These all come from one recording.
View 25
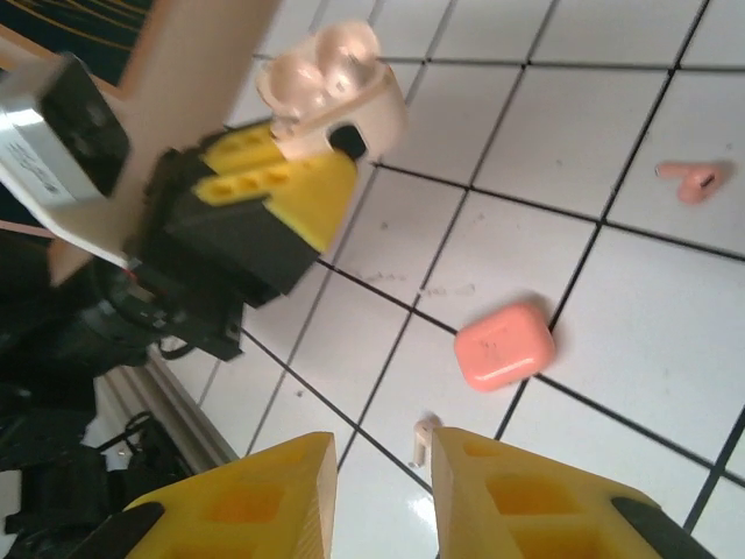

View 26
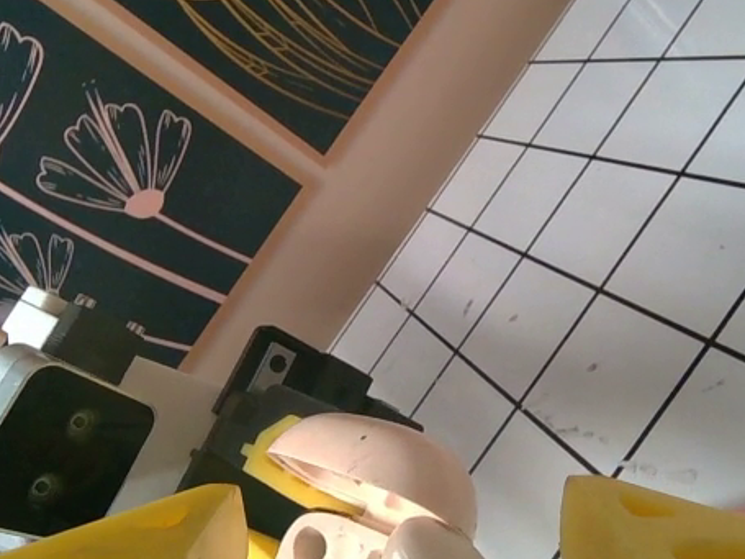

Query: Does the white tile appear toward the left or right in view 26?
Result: right
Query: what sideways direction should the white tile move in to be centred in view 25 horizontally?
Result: left
